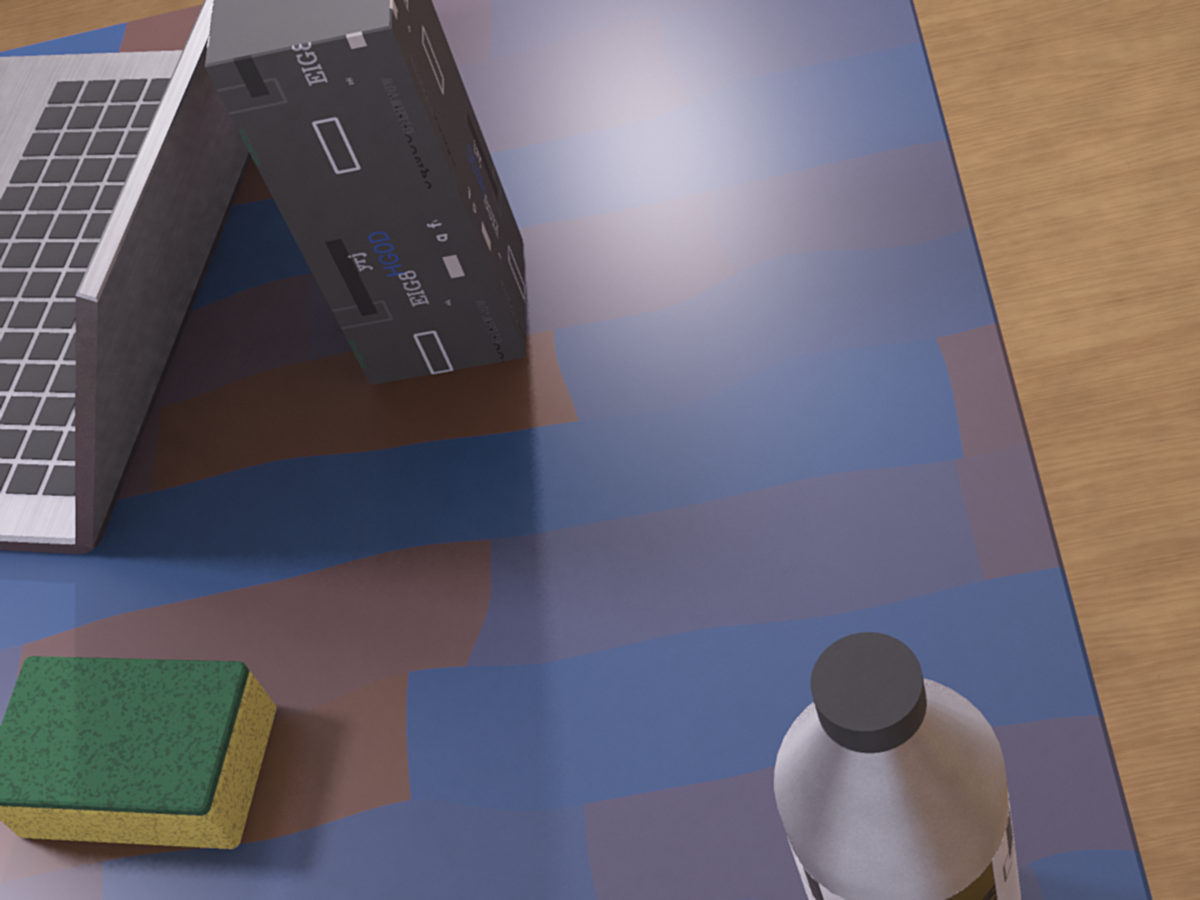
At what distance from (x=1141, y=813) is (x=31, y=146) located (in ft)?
3.390

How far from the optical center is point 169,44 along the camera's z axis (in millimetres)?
1045

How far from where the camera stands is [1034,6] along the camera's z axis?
2127 mm

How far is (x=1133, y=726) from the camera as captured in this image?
1.606 m

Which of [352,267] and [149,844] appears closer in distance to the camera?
[149,844]

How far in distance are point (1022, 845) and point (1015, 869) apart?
0.082m

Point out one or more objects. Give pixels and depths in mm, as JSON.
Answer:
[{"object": "sponge", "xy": [132, 750], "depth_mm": 735}, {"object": "bottle", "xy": [893, 784], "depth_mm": 523}]

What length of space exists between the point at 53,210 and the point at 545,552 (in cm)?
34.9

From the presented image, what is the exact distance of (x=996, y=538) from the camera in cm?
74.8

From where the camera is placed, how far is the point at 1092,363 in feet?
6.005

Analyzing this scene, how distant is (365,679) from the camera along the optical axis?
2.543 feet

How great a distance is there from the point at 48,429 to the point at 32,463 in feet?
0.063

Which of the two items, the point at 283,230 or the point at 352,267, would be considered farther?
the point at 283,230

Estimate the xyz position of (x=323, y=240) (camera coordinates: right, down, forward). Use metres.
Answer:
(-0.114, -0.086, 0.789)

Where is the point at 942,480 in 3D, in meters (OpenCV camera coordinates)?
(0.138, 0.012, 0.769)

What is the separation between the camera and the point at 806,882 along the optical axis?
58.0 centimetres

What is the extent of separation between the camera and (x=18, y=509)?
855 mm

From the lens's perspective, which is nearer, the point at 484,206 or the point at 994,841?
the point at 994,841
